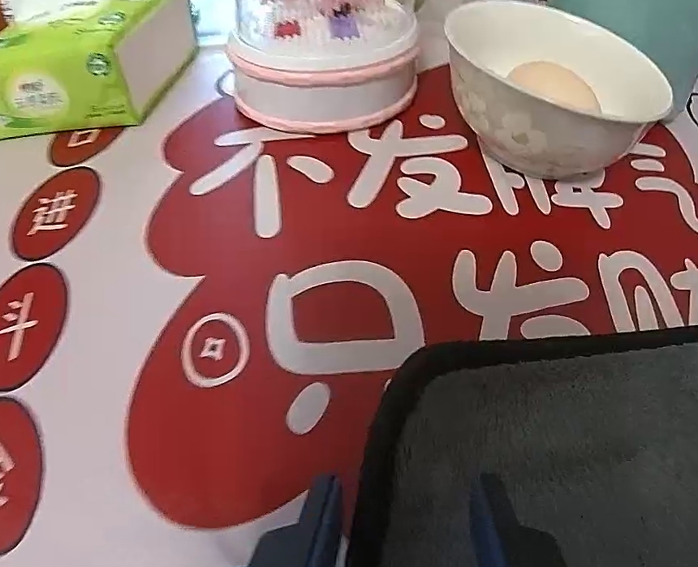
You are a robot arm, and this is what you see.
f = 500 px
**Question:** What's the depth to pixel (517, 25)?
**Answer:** I'd say 234 mm.

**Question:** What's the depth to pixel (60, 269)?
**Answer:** I'd say 205 mm.

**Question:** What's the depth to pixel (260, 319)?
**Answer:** I'd say 187 mm.

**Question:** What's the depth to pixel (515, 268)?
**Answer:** I'd say 202 mm.

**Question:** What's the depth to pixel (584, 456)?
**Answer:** I'd say 145 mm.

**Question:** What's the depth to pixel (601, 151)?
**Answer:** I'd say 196 mm.

